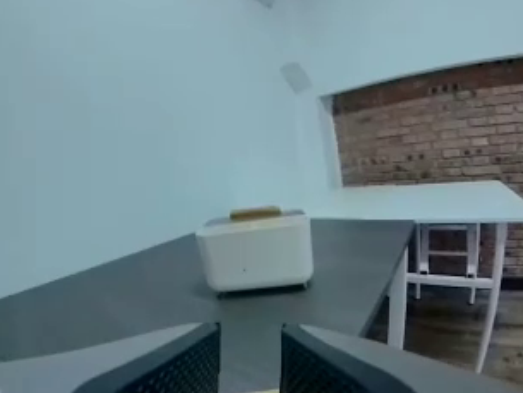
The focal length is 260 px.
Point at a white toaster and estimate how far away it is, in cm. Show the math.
Position in the image: (256, 249)
Edges: (201, 258), (310, 247)
Size in pixels = sqrt((310 - 201)^2 + (258 - 247)^2) = 110 px
Real size ≈ 19.3 cm
Depth = focal length * real size / size in pixels = 260 * 19.3 / 110 = 45.6 cm
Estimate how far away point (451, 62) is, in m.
1.13
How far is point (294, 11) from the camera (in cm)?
158.9
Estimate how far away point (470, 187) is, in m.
1.07
